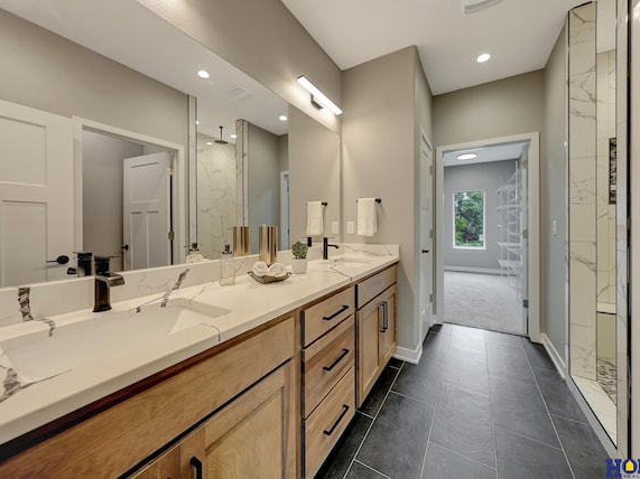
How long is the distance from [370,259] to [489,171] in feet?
18.0

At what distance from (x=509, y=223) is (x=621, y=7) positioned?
13.5ft

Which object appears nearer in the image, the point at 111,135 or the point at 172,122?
the point at 111,135

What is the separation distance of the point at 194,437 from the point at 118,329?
17.2 inches

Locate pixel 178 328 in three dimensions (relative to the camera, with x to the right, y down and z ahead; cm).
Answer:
(-50, 31, 92)

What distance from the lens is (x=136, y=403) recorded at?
525mm

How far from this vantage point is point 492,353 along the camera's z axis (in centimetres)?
232

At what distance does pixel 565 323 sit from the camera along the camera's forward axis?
6.38ft

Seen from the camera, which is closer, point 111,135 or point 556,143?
point 111,135

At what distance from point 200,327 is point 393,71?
7.95 feet

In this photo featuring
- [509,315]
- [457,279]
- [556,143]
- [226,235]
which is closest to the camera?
[226,235]

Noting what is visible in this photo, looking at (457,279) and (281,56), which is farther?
(457,279)

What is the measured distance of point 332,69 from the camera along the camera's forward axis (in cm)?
234

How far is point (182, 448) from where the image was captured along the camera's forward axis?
594 mm

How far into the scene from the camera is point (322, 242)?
2.23m

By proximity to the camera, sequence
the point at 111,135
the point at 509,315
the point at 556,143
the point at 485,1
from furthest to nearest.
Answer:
the point at 509,315 > the point at 556,143 > the point at 485,1 > the point at 111,135

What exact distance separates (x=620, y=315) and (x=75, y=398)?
1712mm

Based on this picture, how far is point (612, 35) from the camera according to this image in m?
1.83

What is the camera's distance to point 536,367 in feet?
6.86

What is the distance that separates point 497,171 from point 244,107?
6.29m

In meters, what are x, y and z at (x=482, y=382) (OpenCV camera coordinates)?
(1.16, 1.03, 1.89)

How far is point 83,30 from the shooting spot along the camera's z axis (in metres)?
0.87

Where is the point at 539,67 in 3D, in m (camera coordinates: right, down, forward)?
(2.05, -1.61, 2.47)
